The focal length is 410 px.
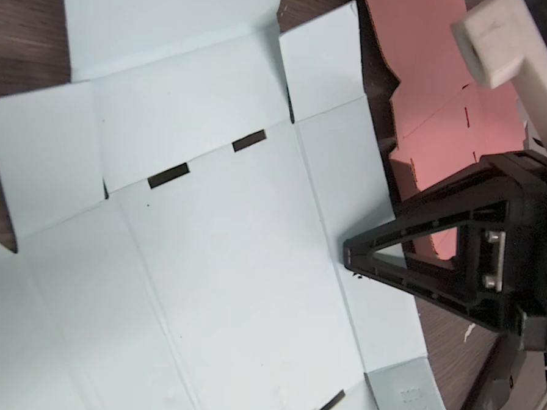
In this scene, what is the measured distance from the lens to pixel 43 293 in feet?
0.446

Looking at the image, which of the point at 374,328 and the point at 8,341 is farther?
the point at 374,328

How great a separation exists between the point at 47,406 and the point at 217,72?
148 millimetres

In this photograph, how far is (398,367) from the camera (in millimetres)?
245

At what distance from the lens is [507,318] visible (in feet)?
0.662

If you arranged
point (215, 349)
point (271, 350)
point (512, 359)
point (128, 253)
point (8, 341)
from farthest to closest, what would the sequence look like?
point (512, 359), point (271, 350), point (215, 349), point (128, 253), point (8, 341)

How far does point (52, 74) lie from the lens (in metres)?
0.148

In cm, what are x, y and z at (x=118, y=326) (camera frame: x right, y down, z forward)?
(-6.3, 4.5, 15.5)

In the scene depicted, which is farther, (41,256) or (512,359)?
(512,359)

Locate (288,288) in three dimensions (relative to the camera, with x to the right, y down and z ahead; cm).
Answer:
(0.7, 4.2, 21.7)

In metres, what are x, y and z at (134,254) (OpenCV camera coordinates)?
(-0.057, 0.019, 0.162)

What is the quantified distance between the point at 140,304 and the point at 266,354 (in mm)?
75

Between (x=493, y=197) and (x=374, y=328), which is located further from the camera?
(x=374, y=328)

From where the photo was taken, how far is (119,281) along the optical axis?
0.156 m

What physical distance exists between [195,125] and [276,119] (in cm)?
4.7

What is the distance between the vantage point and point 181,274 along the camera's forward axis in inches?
6.91

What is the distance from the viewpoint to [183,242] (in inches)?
6.97

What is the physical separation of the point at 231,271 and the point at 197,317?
0.027 meters

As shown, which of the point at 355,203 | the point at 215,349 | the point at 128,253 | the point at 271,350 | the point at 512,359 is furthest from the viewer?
the point at 512,359

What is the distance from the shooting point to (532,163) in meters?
0.216

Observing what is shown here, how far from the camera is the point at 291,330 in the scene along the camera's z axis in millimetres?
216

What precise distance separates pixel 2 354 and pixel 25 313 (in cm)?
1.4

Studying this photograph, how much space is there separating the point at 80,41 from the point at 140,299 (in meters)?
0.094
